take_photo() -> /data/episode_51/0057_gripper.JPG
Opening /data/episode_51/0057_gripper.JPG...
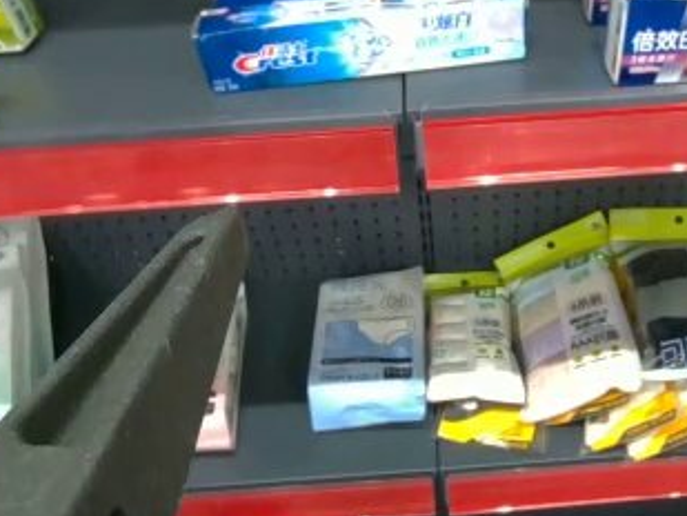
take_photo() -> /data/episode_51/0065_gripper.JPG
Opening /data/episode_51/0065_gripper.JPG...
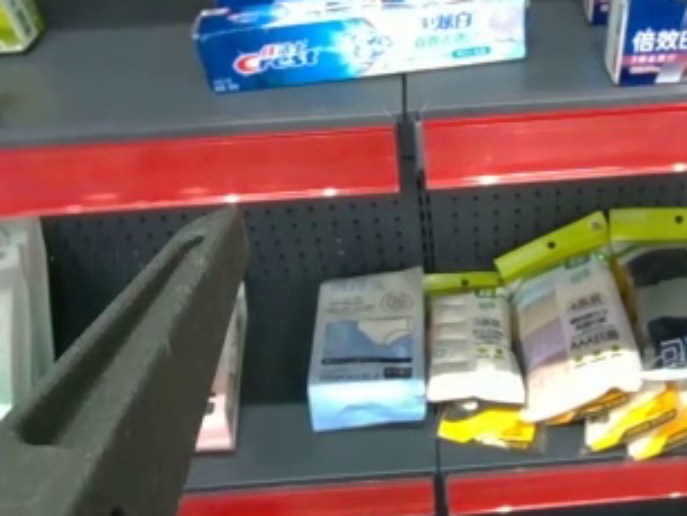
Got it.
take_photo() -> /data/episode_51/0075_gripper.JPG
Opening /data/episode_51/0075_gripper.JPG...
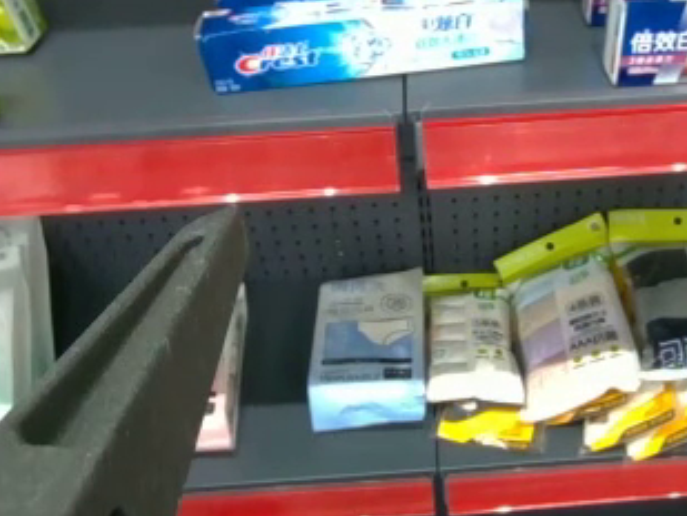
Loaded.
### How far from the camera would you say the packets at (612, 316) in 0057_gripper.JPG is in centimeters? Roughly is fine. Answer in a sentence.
Relative to the camera, the packets at (612, 316) in 0057_gripper.JPG sits at a depth of 73 cm.

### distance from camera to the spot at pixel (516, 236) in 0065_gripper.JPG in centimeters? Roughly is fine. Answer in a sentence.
The depth of the spot at pixel (516, 236) in 0065_gripper.JPG is 86 cm.

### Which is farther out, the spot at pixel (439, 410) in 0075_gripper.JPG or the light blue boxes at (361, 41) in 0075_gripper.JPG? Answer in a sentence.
Between the spot at pixel (439, 410) in 0075_gripper.JPG and the light blue boxes at (361, 41) in 0075_gripper.JPG, the one lying at greater depth is the spot at pixel (439, 410) in 0075_gripper.JPG.

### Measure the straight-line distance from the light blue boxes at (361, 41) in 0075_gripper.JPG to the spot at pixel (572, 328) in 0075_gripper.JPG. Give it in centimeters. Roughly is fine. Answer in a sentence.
The distance separating the light blue boxes at (361, 41) in 0075_gripper.JPG and the spot at pixel (572, 328) in 0075_gripper.JPG is roughly 43 cm.

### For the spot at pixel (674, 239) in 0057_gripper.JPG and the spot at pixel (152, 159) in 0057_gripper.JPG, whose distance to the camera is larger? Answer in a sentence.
Seen from the camera, of the spot at pixel (674, 239) in 0057_gripper.JPG and the spot at pixel (152, 159) in 0057_gripper.JPG the further one is the spot at pixel (674, 239) in 0057_gripper.JPG.

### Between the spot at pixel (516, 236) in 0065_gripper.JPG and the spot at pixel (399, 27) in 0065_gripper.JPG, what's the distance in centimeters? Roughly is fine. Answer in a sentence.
The vector from the spot at pixel (516, 236) in 0065_gripper.JPG to the spot at pixel (399, 27) in 0065_gripper.JPG has a length of 47 cm.

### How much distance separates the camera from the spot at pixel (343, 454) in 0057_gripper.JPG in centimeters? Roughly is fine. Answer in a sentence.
The camera sees the spot at pixel (343, 454) in 0057_gripper.JPG at a depth of 75 cm.

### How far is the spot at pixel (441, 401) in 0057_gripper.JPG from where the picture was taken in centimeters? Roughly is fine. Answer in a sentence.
The spot at pixel (441, 401) in 0057_gripper.JPG is at a depth of 75 cm.

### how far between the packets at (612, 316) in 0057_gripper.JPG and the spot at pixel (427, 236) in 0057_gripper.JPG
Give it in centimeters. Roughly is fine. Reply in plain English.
Straight-line distance, the packets at (612, 316) in 0057_gripper.JPG to the spot at pixel (427, 236) in 0057_gripper.JPG: 24 cm.

